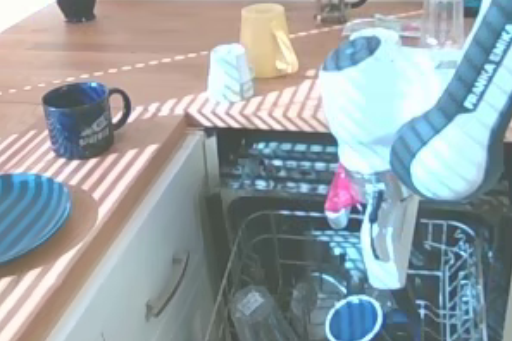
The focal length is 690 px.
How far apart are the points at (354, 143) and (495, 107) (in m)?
0.178
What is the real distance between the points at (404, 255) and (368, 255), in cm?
5.7
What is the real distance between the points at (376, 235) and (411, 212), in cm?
11.5
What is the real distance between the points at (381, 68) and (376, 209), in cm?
15.8
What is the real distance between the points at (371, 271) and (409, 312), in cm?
13.4
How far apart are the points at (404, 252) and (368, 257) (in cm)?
5.7
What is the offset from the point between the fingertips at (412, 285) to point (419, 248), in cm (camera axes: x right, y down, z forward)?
1.3, -4.3, 1.6
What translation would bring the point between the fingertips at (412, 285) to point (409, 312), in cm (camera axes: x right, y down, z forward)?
-1.5, 2.2, -3.9
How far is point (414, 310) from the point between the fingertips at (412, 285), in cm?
5.0
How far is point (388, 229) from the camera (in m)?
0.734
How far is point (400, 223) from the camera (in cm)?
78.5
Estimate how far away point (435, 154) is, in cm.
61.5
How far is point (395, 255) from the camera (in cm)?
73.8
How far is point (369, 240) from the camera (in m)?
0.721
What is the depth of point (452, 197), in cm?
63.2
